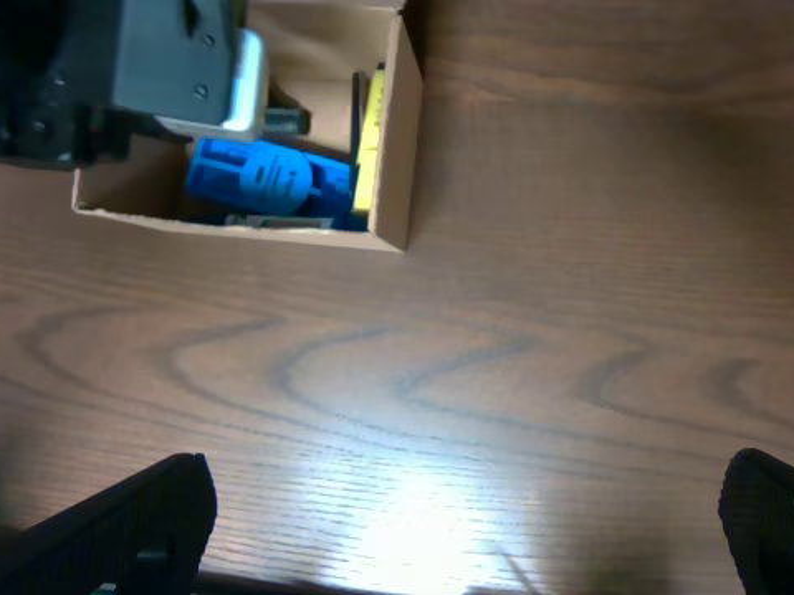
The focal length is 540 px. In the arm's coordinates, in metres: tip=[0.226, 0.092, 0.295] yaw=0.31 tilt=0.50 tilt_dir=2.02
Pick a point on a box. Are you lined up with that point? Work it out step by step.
Box: pixel (330, 40)
Spot straight below the gripper: (494, 370)
Error right in the picture ≈ -0.109 m
Error up in the picture ≈ 0.221 m
Picture right, in the arm's axes = (cos(yaw), sin(yaw)) = (cos(0.31), sin(0.31)) = (0.952, 0.305)
Picture up, in the arm's axes = (-sin(yaw), cos(yaw)) = (-0.305, 0.952)
Move = error right × picture right + error up × picture up = -0.109 × (0.952, 0.305) + 0.221 × (-0.305, 0.952) = (-0.171, 0.177) m
New position = tip + move = (0.226, 0.092) + (-0.171, 0.177) = (0.055, 0.269) m
Distance to move = √((-0.171)² + 0.177²) = 0.246 m
Lined up (within 0.02 m)? 0.246 ≥ 0.02, so no
